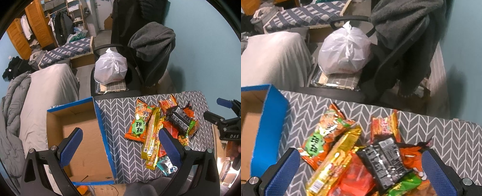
the orange-green bag at (324, 135) camera range (centimeters) = 33.1
depth of the chevron-cloth table at (457, 143) (centimeters) = 33.5
3D dist the white plastic bag at (345, 50) to the long yellow packet at (334, 164) (centimeters) = 50.7
the office chair at (405, 34) distance from viewpoint (centimeters) = 38.5
closest between the red pouch at (355, 188) and the long yellow packet at (334, 164) = red pouch
deeper of the white plastic bag at (345, 50) and the black packet at (386, 162) = white plastic bag
distance between the black packet at (386, 162) and the orange-green bag at (324, 135) (centimeters) = 15.6
range to the point at (378, 94) (centimeters) = 69.3
